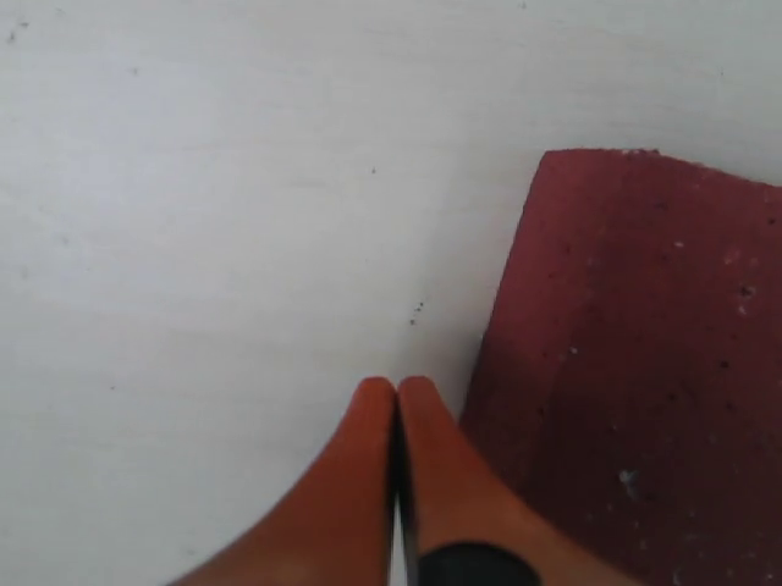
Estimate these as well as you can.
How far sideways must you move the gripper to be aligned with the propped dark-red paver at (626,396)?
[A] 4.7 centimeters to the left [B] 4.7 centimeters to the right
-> B
